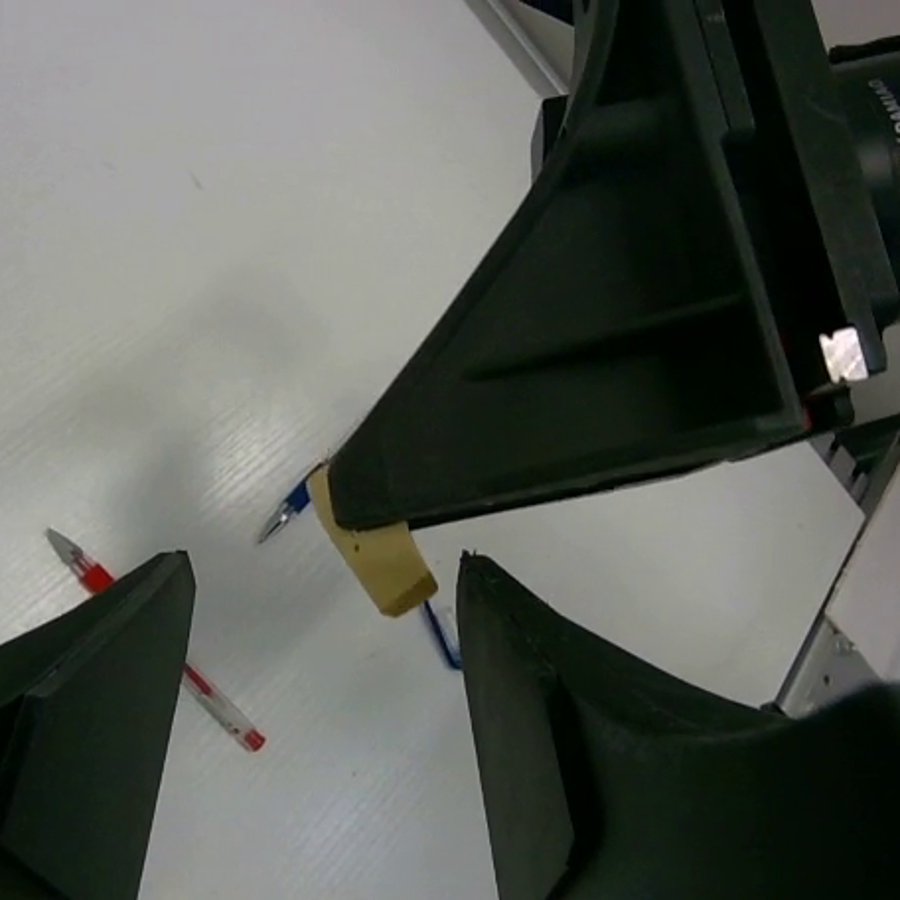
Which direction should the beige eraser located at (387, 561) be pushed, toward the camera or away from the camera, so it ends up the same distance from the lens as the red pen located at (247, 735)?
away from the camera

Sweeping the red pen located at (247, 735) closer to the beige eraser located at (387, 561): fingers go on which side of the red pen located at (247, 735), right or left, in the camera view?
left

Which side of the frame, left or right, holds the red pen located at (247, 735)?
left

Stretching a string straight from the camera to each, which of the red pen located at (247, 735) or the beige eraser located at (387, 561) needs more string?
the red pen

